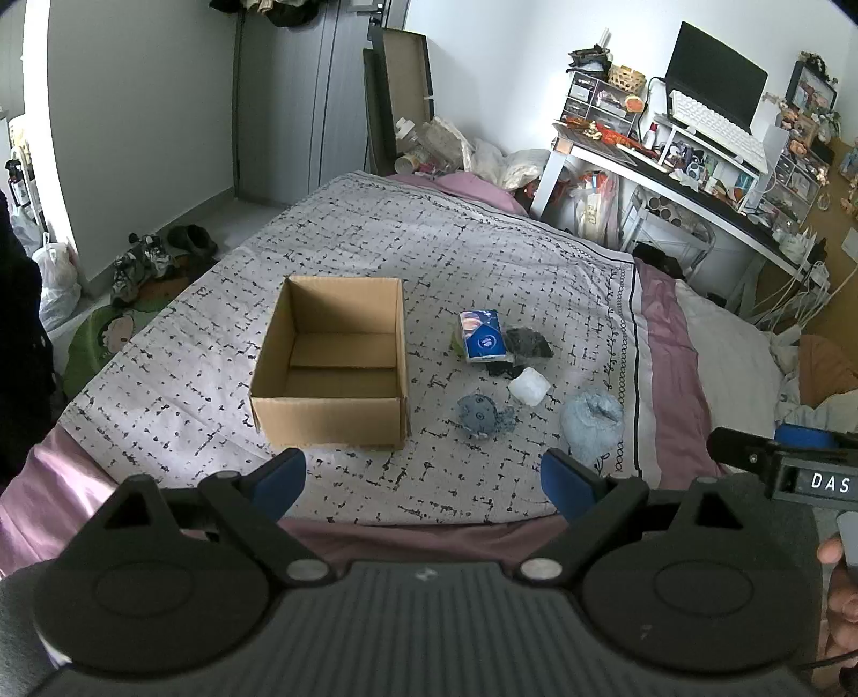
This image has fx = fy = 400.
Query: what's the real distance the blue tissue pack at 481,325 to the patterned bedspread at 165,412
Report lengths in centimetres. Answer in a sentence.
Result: I'd say 41.8 cm.
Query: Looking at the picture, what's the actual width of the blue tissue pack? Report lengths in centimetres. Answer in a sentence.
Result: It measures about 5.2 cm.
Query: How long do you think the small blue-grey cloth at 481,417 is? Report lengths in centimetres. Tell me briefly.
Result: Approximately 7.1 cm.
